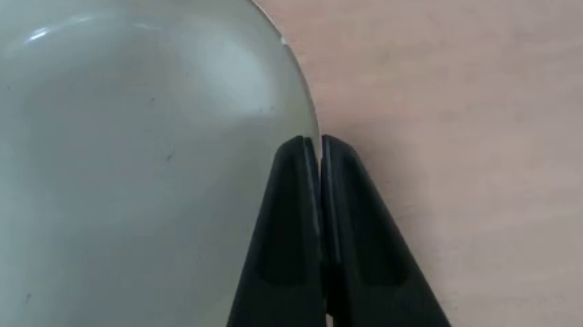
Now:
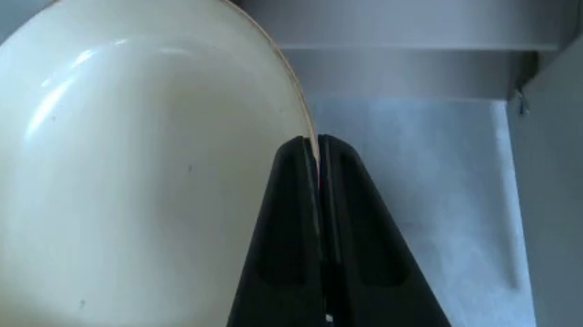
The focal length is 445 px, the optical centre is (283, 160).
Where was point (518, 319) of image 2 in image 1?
out of view
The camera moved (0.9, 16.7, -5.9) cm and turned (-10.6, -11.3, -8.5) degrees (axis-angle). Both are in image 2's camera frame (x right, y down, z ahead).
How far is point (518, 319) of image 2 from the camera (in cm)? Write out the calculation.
Match in image 1: out of view, so can't triangulate
Depth by eye ≈ 84.9 cm
